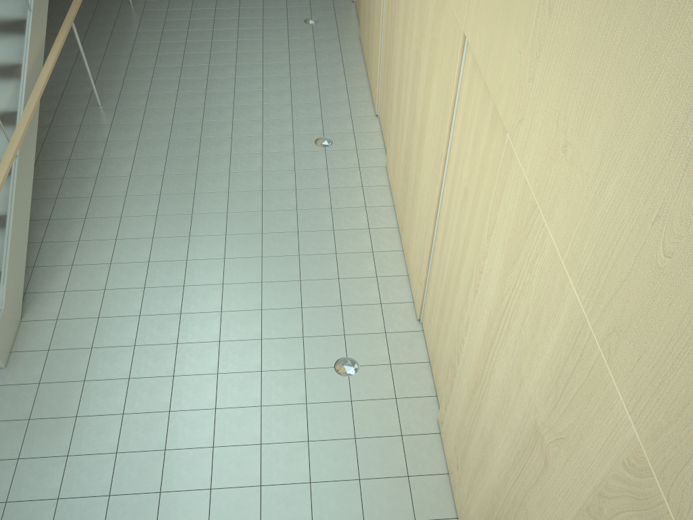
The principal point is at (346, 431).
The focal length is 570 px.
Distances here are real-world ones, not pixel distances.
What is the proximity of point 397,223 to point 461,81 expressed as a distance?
2209 millimetres

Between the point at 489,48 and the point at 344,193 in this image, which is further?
the point at 344,193

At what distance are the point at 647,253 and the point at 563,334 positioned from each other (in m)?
0.52

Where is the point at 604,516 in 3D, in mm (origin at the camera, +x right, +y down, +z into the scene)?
(780, 254, 1736)

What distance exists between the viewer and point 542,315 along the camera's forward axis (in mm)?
2111

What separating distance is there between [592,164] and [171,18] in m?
8.18

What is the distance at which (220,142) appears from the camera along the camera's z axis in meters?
5.99

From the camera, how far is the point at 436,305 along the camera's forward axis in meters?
3.99

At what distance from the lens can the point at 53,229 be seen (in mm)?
5177

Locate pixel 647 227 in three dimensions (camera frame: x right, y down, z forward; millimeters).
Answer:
(749, -509, 1432)

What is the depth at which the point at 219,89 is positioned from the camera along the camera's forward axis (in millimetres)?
6602

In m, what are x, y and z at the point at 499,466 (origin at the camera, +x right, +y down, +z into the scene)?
(0.72, 0.16, 2.73)

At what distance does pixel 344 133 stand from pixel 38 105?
2903mm

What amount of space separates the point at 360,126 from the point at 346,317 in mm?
2869

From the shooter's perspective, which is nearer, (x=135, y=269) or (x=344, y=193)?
(x=135, y=269)

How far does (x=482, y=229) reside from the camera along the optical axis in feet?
9.40

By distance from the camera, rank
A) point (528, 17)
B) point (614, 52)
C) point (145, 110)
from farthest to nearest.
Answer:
point (145, 110) > point (528, 17) > point (614, 52)

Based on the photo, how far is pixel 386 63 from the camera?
557 centimetres

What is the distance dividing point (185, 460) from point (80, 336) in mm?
1491

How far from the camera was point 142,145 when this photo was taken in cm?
594

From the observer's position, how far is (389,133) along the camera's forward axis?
17.8 ft

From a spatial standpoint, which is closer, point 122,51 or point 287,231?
point 287,231

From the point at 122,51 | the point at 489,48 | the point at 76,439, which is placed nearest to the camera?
the point at 489,48
